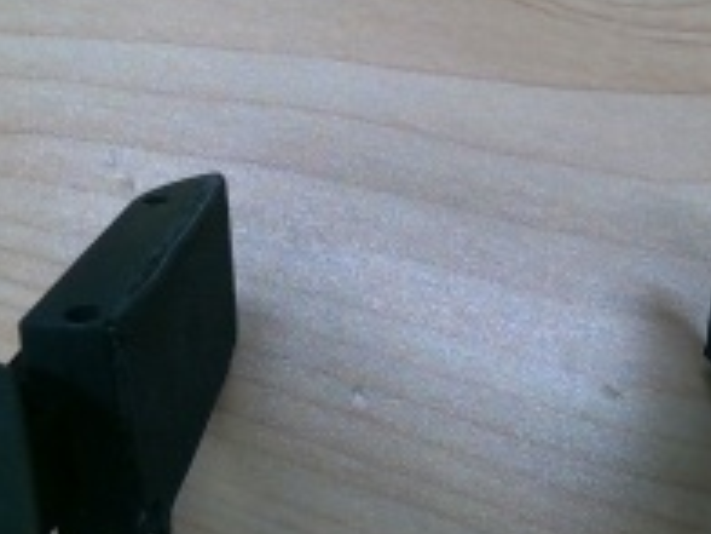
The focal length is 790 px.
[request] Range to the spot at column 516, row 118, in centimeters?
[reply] 12.4
